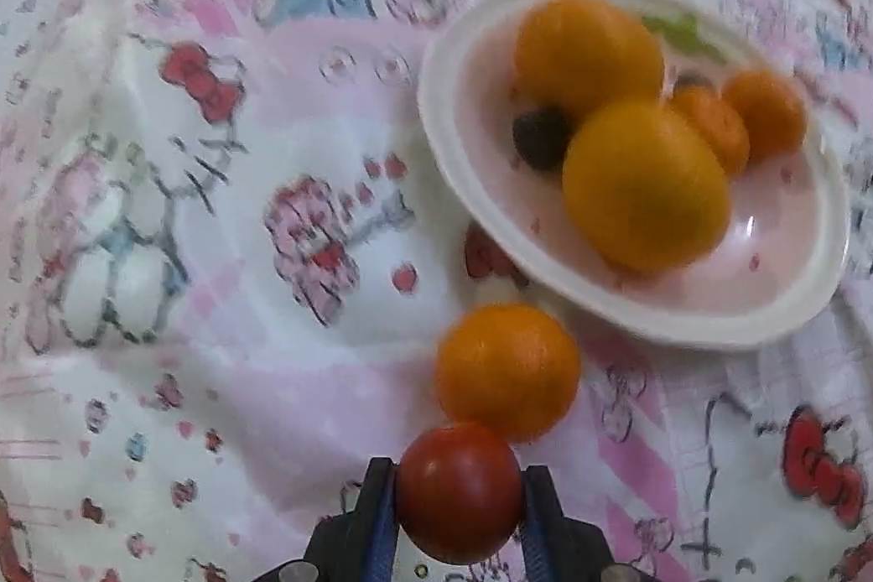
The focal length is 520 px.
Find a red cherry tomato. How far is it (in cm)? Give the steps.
Position in the image: (460, 490)
Edges: (396, 493), (522, 493)
Size in pixels = 522 - 396 = 126 px
True size ≈ 2.7 cm
Distance from the camera = focal length * true size / size in pixels = 520 * 2.7 / 126 = 11.1 cm
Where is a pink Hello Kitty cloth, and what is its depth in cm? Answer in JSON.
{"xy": [213, 255], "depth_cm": 15.2}
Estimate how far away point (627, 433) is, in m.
0.172
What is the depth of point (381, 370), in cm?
16.4
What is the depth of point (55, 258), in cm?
14.6
